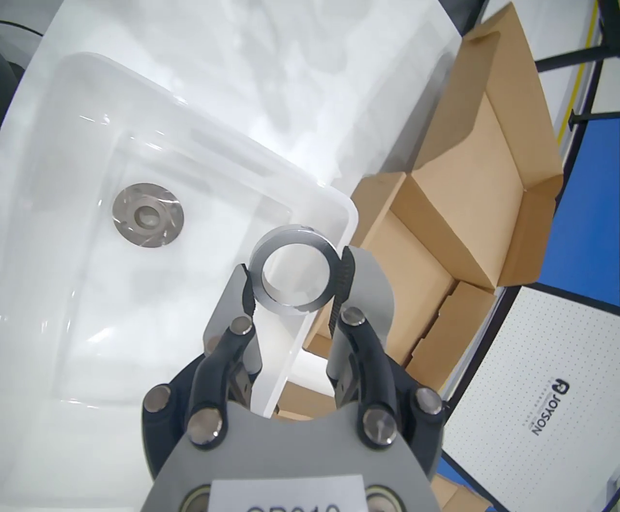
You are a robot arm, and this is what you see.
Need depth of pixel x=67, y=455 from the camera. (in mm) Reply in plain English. Estimated at 223 mm.
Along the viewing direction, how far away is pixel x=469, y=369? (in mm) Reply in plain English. Roughly 1662 mm.
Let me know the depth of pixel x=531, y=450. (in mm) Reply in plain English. Roughly 1165 mm from the viewpoint.
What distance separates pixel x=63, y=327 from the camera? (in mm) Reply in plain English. Maybe 199 mm.
